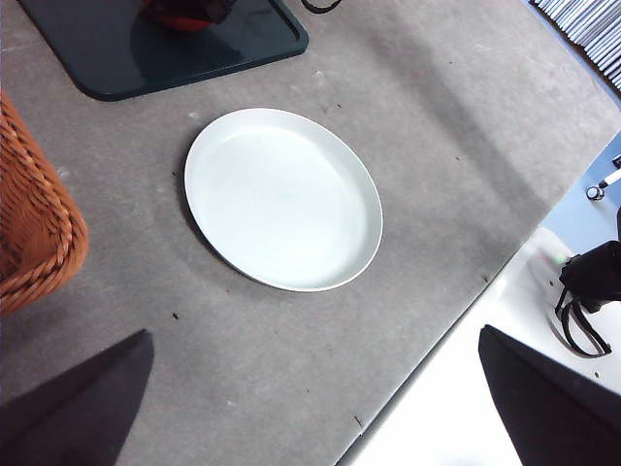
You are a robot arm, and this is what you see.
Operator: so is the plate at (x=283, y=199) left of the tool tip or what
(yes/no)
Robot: Yes.
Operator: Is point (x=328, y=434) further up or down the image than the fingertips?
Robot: Down.
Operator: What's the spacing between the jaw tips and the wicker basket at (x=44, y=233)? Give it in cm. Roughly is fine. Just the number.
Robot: 21
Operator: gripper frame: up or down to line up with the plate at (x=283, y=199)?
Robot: down
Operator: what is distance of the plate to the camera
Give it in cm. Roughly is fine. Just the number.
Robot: 40
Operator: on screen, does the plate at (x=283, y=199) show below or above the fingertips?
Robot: Above.
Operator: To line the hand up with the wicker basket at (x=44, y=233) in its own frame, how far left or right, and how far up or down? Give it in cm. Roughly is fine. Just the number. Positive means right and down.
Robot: [-16, 2]
